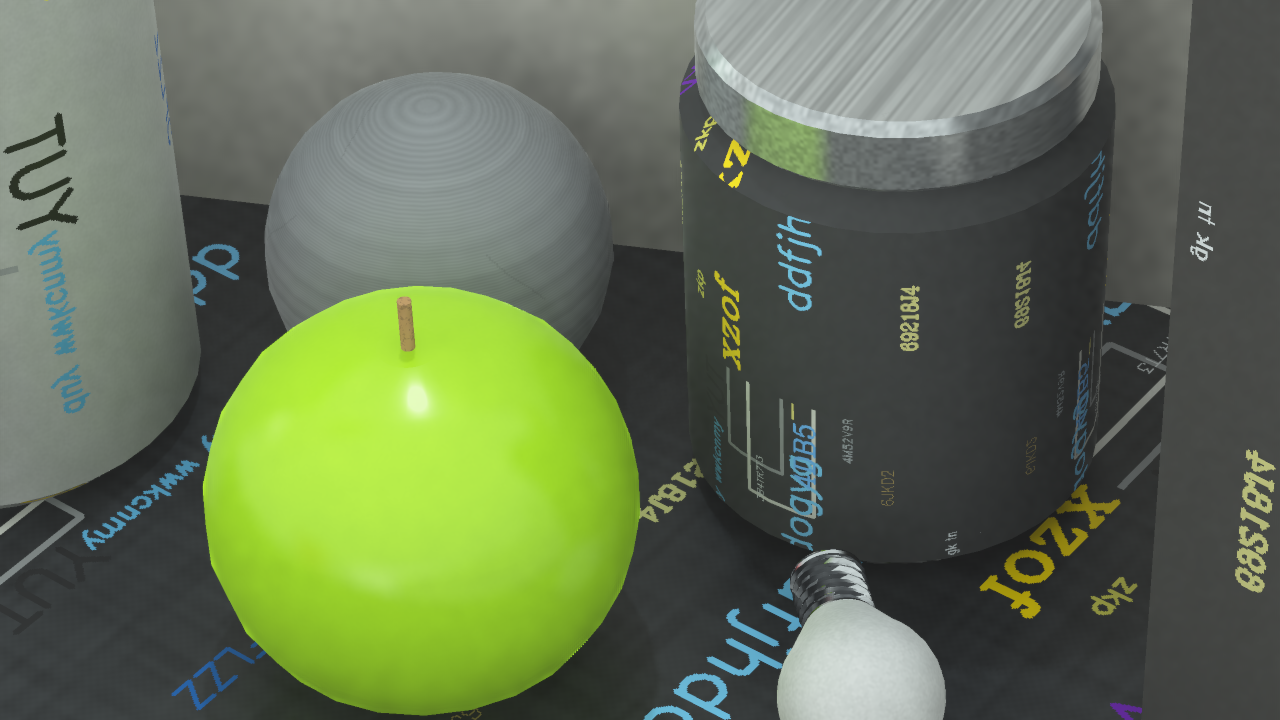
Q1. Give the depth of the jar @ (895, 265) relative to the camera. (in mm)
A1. 678 millimetres

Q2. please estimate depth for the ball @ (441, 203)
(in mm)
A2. 722 millimetres

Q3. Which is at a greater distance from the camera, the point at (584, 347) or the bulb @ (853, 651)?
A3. The point at (584, 347)

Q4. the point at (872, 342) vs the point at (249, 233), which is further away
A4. The point at (249, 233)

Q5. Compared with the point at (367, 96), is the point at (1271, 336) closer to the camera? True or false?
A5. True

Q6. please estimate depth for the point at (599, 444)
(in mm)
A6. 678 millimetres

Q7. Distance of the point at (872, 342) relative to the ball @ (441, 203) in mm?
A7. 87 millimetres

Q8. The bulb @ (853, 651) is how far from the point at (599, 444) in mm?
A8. 56 millimetres

